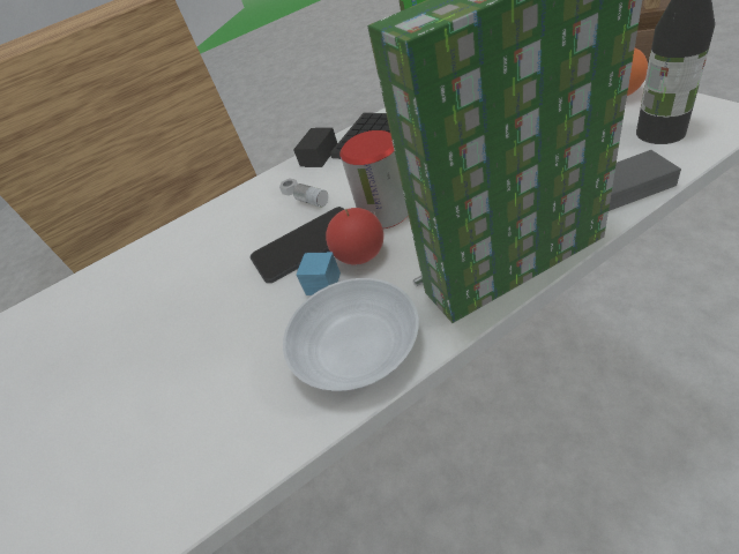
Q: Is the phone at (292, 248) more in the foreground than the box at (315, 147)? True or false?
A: True.
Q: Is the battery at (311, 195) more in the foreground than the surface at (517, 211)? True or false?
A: False.
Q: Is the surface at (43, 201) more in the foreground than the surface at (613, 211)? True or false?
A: False.
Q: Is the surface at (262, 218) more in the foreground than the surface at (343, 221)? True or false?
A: False.
